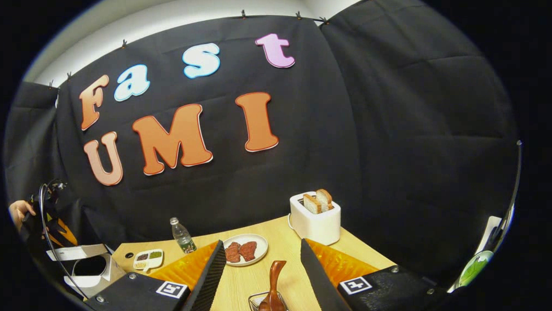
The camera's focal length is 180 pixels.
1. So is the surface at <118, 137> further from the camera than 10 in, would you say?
yep
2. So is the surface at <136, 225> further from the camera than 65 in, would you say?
nope
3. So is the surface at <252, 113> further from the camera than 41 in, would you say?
nope
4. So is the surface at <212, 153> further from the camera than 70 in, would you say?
nope
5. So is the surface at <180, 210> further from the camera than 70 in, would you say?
nope
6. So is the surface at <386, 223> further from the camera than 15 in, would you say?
yep
